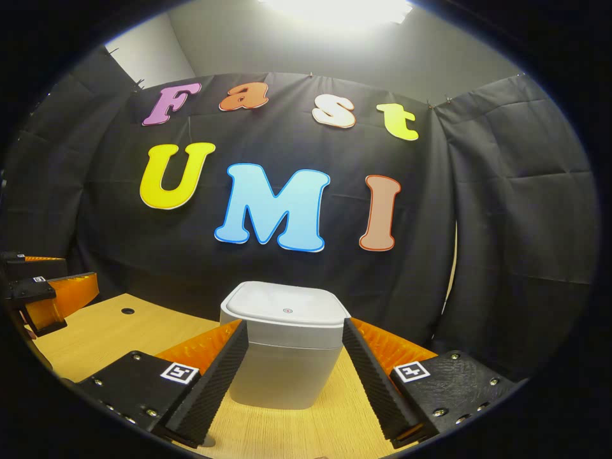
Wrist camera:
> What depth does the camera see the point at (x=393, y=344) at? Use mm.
~95 millimeters
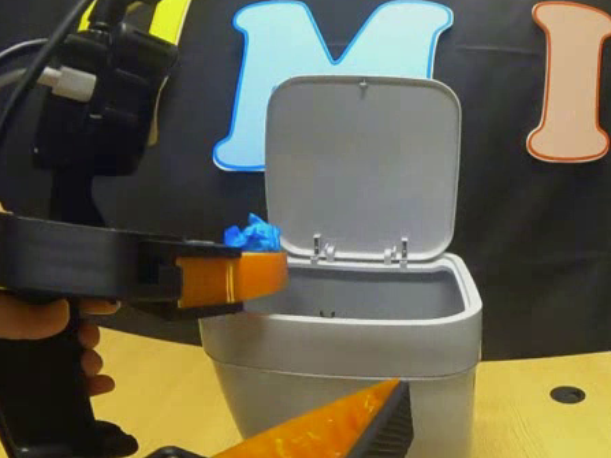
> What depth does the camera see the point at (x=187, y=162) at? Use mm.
~684 millimeters
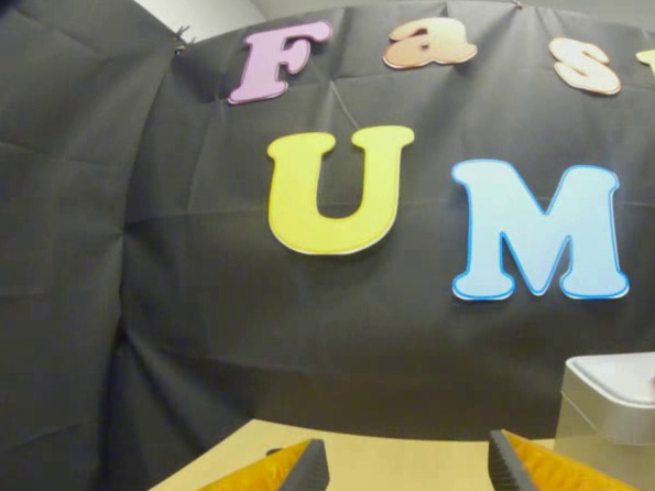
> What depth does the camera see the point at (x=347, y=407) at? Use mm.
~698 millimeters
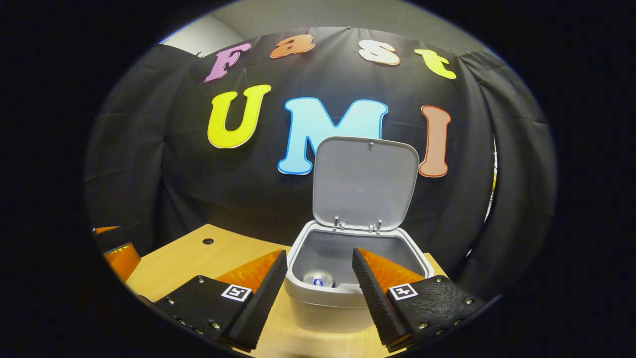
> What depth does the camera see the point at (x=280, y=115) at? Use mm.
~483 millimeters
